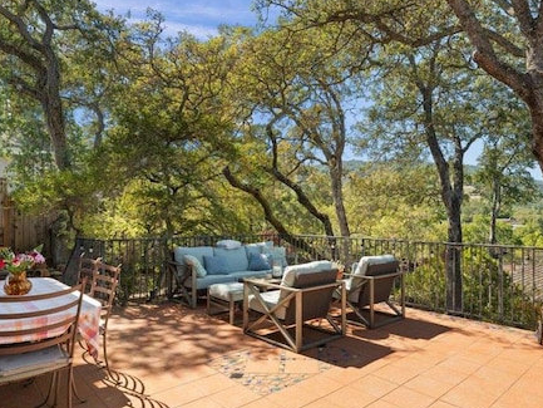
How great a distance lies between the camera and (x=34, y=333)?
258 cm

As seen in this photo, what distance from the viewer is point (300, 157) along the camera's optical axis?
15.0 m

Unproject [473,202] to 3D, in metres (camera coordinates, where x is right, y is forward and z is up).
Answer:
(9.11, 17.98, 0.05)

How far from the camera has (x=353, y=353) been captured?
4.27 m

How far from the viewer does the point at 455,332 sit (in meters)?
4.97

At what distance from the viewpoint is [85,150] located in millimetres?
13555

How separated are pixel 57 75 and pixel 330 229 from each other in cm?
900

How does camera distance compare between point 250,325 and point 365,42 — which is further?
point 365,42

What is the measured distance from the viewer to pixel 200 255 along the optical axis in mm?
6752

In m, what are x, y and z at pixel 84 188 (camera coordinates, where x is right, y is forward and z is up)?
(-3.25, 7.24, 0.26)

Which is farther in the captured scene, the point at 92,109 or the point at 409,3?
the point at 92,109

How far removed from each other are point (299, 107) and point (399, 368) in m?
10.1

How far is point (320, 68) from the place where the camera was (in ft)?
33.3

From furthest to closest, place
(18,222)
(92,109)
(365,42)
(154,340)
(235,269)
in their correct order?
1. (92,109)
2. (18,222)
3. (365,42)
4. (235,269)
5. (154,340)

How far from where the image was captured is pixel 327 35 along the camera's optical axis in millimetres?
8267

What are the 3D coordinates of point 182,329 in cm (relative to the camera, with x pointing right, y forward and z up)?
(-113, 523, -161)

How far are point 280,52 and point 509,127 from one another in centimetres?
682

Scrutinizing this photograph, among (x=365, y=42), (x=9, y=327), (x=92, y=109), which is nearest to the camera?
(x=9, y=327)

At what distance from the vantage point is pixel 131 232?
8.69 metres

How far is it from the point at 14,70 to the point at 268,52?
6967mm

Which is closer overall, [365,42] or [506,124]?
[365,42]

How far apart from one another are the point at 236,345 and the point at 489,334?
307 cm

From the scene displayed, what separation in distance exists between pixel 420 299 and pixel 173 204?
5143mm
